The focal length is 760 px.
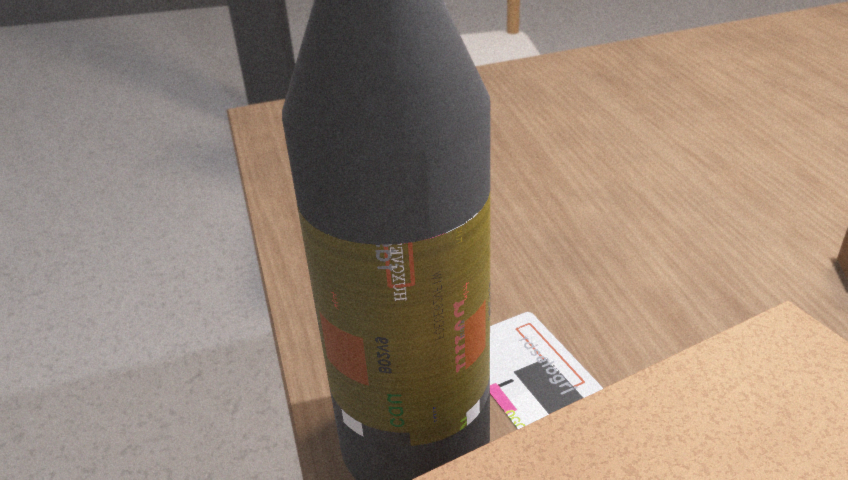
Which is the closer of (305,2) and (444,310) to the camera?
(444,310)

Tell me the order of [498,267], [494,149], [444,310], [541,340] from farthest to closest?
[494,149], [498,267], [541,340], [444,310]

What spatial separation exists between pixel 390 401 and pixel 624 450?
96mm

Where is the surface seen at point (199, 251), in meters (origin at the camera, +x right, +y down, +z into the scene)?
(-0.554, 0.028, 1.884)

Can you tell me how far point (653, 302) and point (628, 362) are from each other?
0.055 metres

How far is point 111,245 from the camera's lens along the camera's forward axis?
1.923 meters

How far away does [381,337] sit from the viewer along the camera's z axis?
0.297 m

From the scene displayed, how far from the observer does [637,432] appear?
0.311 metres

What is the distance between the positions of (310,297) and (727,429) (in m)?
0.262

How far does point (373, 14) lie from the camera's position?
0.781 feet

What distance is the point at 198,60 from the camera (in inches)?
112.65

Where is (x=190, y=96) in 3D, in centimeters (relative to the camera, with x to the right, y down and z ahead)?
(-79.8, -49.0, 261.0)

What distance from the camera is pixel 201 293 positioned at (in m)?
1.752

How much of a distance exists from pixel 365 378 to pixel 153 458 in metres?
1.211

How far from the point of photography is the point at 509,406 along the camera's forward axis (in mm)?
400

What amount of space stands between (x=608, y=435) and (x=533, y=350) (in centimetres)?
12.4

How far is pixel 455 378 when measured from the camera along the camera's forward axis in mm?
319

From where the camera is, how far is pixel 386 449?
0.338 m

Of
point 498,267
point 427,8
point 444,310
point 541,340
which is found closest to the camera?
point 427,8

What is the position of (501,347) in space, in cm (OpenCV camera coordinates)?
(4.4, 6.1, 43.5)

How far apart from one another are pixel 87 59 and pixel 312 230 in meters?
3.000

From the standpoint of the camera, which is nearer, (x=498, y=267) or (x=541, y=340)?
(x=541, y=340)

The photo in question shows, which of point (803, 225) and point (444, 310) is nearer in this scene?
point (444, 310)
